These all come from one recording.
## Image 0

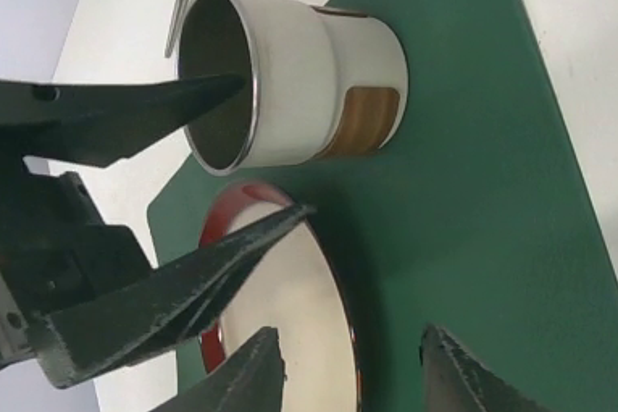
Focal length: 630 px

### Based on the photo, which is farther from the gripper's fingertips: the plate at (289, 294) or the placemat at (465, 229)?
plate

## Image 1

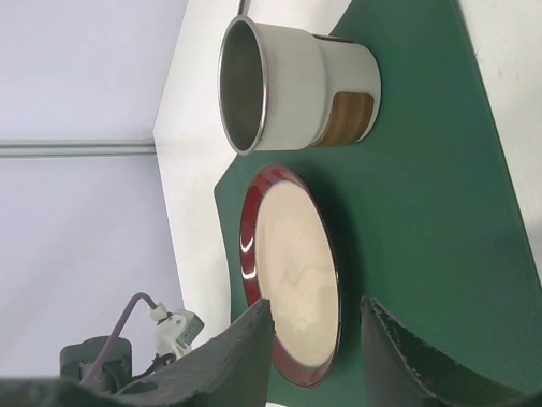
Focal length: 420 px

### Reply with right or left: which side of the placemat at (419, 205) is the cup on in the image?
left

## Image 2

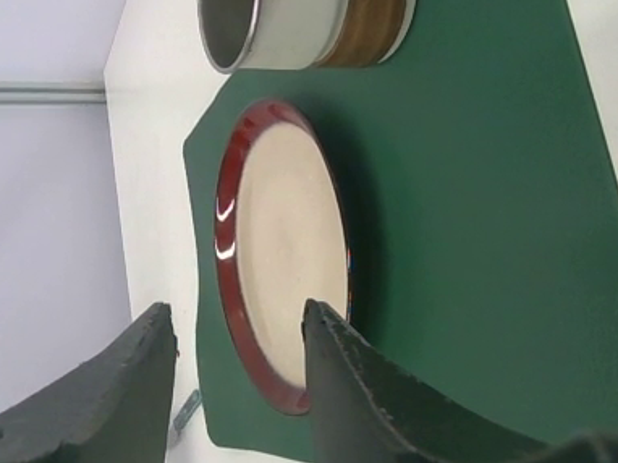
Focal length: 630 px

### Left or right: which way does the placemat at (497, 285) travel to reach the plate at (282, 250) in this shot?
left

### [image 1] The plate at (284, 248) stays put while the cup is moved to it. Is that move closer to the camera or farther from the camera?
farther

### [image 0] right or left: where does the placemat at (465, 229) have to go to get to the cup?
left

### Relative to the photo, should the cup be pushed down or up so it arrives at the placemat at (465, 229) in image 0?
down

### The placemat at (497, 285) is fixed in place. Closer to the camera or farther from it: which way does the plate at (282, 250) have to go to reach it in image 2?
closer

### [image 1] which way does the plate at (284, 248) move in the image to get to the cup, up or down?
up

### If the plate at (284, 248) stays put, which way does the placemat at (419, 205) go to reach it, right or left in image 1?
left

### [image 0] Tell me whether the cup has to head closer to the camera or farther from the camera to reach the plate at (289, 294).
farther

